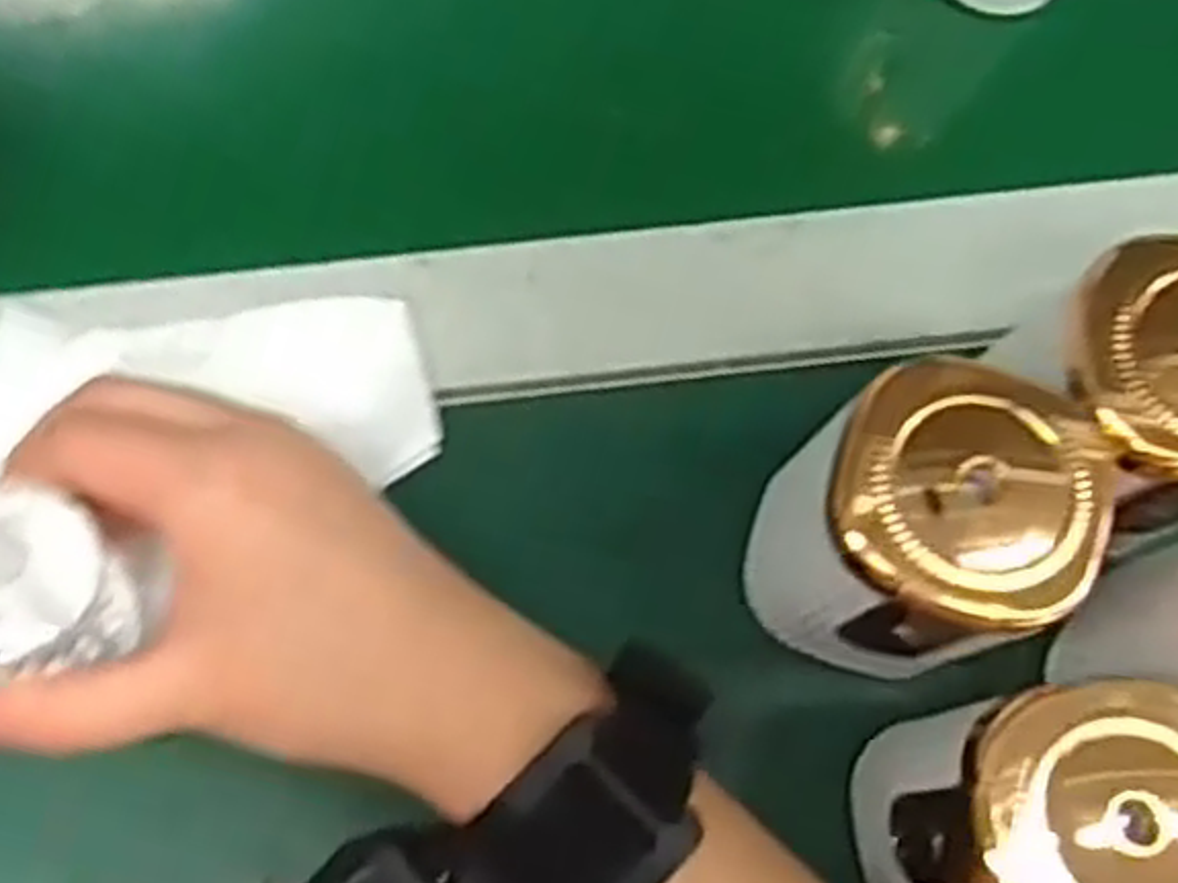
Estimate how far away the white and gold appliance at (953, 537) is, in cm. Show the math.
Edges: (750, 528), (1113, 526)
True size ≈ 8.2 cm
Size in the image = √((1113 - 750)² + (528 - 526)²) = 363 px
Focal length ≈ 1320 px
Distance from the camera = focal length · true size / size in the image = 1320 · 8.2 / 363 = 29.8 cm
